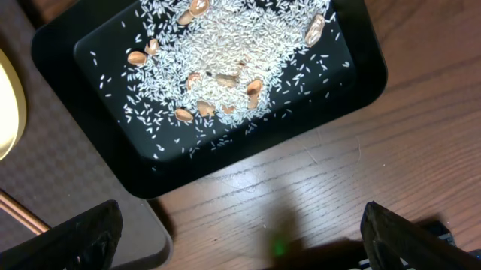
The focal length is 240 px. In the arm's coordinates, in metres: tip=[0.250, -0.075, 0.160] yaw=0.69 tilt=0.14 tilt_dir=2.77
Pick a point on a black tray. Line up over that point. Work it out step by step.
Black tray: at (65, 40)
Spot straight below the gripper: (250, 119)
Gap right in the image ~ -0.181 m
Gap up in the image ~ 0.078 m
Image right, in the arm's axes = (cos(yaw), sin(yaw)) = (cos(0.69), sin(0.69)) = (0.771, 0.637)
Image up, in the arm's axes = (-sin(yaw), cos(yaw)) = (-0.637, 0.771)
Move = gap right * image right + gap up * image up = -0.181 * (0.771, 0.637) + 0.078 * (-0.637, 0.771) = (-0.189, -0.055) m
Target = tip + move = (0.250, -0.075) + (-0.189, -0.055) = (0.061, -0.130) m
Distance to move = sqrt((-0.189)**2 + (-0.055)**2) = 0.197 m
Already lined up (within 0.02 m)? 0.197 >= 0.02, so no
